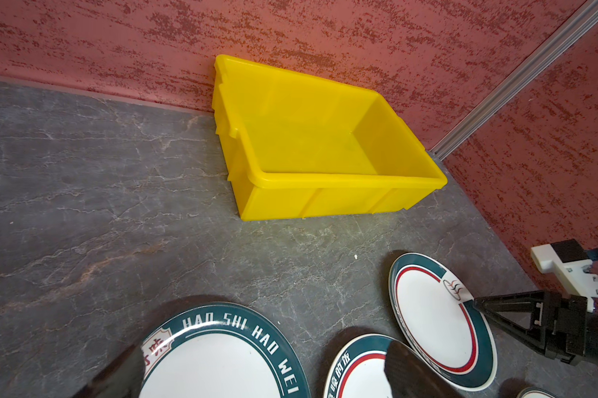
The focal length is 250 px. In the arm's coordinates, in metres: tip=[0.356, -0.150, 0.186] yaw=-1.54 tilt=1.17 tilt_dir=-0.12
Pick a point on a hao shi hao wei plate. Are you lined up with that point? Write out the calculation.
Hao shi hao wei plate: pixel (225, 380)
Going straight down, the gripper lands at: (200, 395)
Error right in the picture ≈ 0.021 m
Error up in the picture ≈ 0.011 m
Picture right, in the arm's axes = (cos(yaw), sin(yaw)) = (cos(-1.54), sin(-1.54)) = (0.031, -1.000)
Picture up, in the arm's axes = (-sin(yaw), cos(yaw)) = (1.000, 0.031)
Move = error right × picture right + error up × picture up = 0.021 × (0.031, -1.000) + 0.011 × (1.000, 0.031) = (0.012, -0.021) m
Goal = tip + move = (0.356, -0.150) + (0.012, -0.021) = (0.368, -0.171) m
Distance to move = √(0.012² + (-0.021)²) = 0.024 m
Lined up (within 0.02 m)? 0.024 ≥ 0.02, so no
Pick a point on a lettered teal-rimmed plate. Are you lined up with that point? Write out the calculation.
Lettered teal-rimmed plate: pixel (445, 329)
Going straight down, the gripper lands at: (200, 395)
Error right in the picture ≈ 0.353 m
Error up in the picture ≈ 0.086 m
Picture right, in the arm's axes = (cos(yaw), sin(yaw)) = (cos(-1.54), sin(-1.54)) = (0.031, -1.000)
Picture up, in the arm's axes = (-sin(yaw), cos(yaw)) = (1.000, 0.031)
Move = error right × picture right + error up × picture up = 0.353 × (0.031, -1.000) + 0.086 × (1.000, 0.031) = (0.097, -0.350) m
Goal = tip + move = (0.356, -0.150) + (0.097, -0.350) = (0.453, -0.500) m
Distance to move = √(0.097² + (-0.350)²) = 0.363 m
Lined up (within 0.02 m)? 0.363 ≥ 0.02, so no
